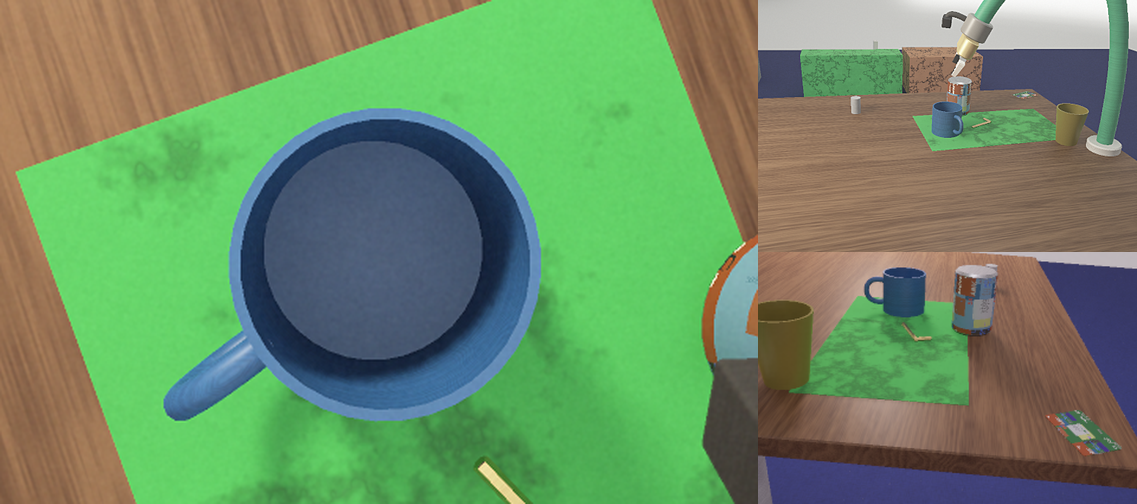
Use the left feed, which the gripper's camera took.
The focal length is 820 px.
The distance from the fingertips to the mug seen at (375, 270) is 18.6 centimeters.
